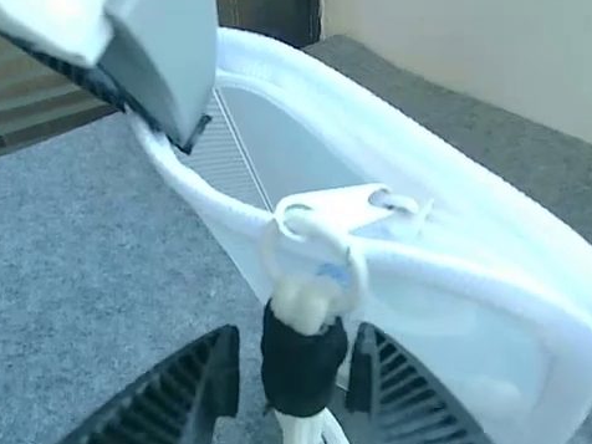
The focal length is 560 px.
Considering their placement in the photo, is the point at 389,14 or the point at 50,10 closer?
the point at 50,10

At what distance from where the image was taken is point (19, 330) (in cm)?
35.1

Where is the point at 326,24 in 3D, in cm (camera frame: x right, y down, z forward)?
(3.8, -24.8, 71.1)

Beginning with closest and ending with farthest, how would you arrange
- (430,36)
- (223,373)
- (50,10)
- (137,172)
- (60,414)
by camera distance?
(50,10), (223,373), (60,414), (137,172), (430,36)

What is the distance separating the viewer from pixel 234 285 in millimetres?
367

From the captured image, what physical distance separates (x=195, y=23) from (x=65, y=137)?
49.4cm

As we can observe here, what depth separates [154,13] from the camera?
9.3 centimetres

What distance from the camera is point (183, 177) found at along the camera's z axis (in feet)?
0.377

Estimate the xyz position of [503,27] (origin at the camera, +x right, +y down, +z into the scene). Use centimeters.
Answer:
(18.1, -16.9, 50.1)

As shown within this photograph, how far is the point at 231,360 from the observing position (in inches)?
4.74

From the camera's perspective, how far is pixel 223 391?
11.8 cm

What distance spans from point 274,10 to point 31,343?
50.1cm

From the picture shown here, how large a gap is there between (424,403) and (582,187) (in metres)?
0.378

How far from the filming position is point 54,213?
45.0 centimetres

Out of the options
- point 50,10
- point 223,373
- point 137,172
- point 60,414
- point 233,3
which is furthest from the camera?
point 233,3

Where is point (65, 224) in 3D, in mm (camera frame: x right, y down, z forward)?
(-181, 2, 436)

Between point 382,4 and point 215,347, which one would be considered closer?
point 215,347

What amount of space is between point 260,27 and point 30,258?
0.417 meters

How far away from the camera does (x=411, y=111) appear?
0.538m

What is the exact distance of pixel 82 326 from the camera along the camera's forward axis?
0.350 m

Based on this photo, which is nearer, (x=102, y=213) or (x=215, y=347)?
(x=215, y=347)

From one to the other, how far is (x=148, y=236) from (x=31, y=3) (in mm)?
353

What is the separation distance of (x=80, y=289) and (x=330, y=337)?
0.991ft
